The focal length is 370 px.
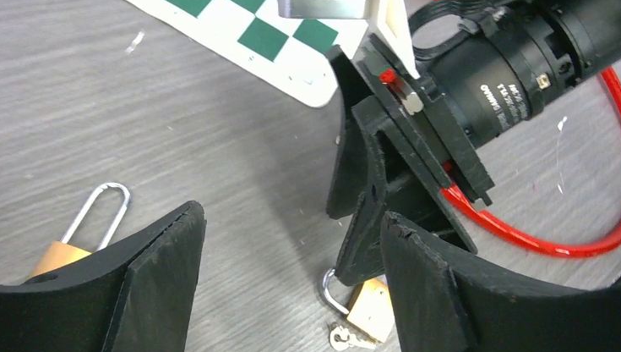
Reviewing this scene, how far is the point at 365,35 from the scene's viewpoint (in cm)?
36.7

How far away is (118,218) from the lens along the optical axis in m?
0.231

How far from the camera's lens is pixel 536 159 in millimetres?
383

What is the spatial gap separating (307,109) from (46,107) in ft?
0.627

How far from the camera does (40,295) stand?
54 millimetres

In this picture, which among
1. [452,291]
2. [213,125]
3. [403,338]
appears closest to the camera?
[452,291]

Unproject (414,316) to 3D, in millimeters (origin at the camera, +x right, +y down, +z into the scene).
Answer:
(31, 42, 109)

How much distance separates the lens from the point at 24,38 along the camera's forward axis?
25.6 cm

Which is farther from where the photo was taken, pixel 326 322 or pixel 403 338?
pixel 326 322

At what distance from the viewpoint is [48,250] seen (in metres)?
0.208

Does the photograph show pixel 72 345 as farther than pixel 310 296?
No

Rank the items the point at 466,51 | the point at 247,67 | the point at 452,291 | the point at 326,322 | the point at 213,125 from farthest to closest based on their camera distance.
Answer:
the point at 247,67, the point at 213,125, the point at 326,322, the point at 466,51, the point at 452,291

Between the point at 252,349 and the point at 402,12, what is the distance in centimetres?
20.9

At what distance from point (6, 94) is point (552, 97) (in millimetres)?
327

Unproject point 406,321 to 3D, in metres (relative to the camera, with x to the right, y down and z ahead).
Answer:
(0.030, 0.046, 0.115)

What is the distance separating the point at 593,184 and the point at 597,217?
1.51 inches

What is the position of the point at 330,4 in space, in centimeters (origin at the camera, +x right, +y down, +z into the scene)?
(0.8, -6.7, 14.3)

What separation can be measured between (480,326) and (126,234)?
8.69 inches

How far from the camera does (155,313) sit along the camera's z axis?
96 mm

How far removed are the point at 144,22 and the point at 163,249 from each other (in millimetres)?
258

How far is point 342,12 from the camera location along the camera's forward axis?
5.71 inches

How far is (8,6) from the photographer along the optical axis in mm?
261

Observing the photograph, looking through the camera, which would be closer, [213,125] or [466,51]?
[466,51]
